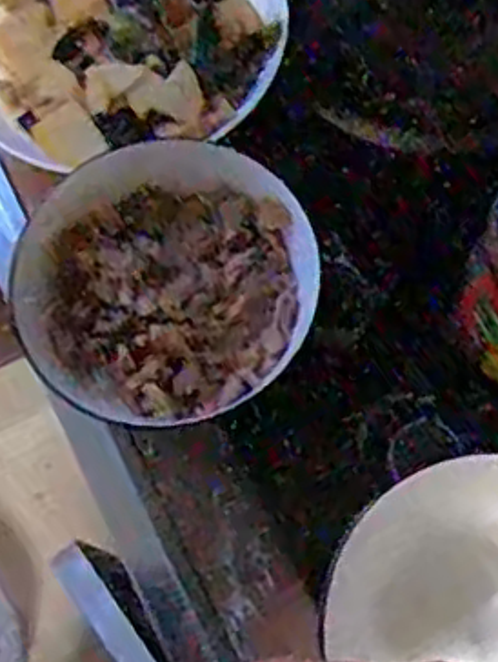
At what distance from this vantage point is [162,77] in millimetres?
597

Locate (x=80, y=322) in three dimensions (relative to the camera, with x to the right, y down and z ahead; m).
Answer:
(-0.086, -0.005, 0.529)

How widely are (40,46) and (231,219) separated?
0.186m

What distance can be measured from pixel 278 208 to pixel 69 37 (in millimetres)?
186

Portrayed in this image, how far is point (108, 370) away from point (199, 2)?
25.8 centimetres

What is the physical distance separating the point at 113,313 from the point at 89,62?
17.9cm

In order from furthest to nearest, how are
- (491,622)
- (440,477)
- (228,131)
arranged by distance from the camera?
(228,131)
(491,622)
(440,477)

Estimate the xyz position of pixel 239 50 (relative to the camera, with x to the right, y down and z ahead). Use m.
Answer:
(-0.006, -0.168, 0.604)

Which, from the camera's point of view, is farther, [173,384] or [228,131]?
[228,131]

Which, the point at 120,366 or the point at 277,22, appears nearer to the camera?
the point at 120,366

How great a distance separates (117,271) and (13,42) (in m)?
0.184

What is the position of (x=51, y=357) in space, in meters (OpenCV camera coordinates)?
(-0.099, 0.013, 0.525)

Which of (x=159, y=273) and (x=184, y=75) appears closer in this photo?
(x=159, y=273)

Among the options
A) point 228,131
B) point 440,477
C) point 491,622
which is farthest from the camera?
point 228,131

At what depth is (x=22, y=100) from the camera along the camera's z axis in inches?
23.93

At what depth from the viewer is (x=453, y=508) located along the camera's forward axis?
475 mm

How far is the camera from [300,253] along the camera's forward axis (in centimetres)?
53.5

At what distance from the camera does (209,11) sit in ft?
2.028

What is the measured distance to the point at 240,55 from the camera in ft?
1.973

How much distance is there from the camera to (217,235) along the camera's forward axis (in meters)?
0.536

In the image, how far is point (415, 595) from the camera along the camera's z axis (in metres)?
0.503

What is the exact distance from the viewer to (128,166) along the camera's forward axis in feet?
1.738

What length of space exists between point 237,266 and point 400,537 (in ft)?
0.527
